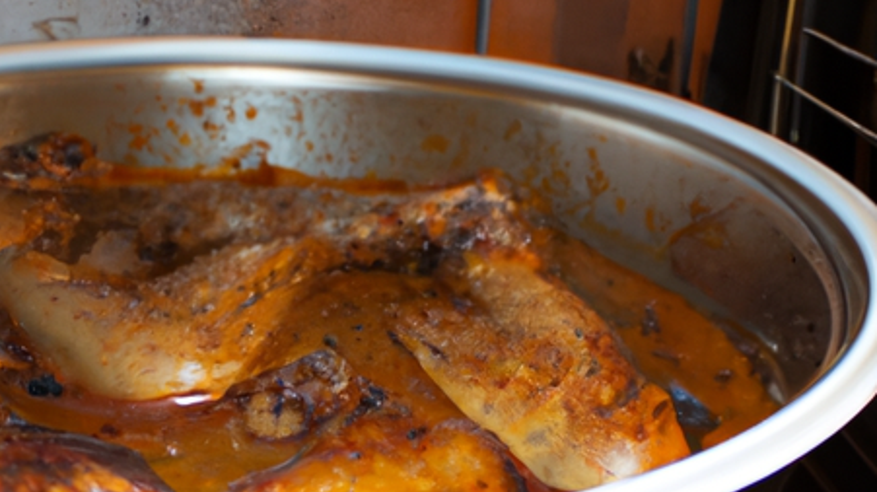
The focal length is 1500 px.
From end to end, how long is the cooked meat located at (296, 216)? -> 0.144 m
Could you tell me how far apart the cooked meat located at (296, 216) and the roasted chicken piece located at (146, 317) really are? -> 0.081 m
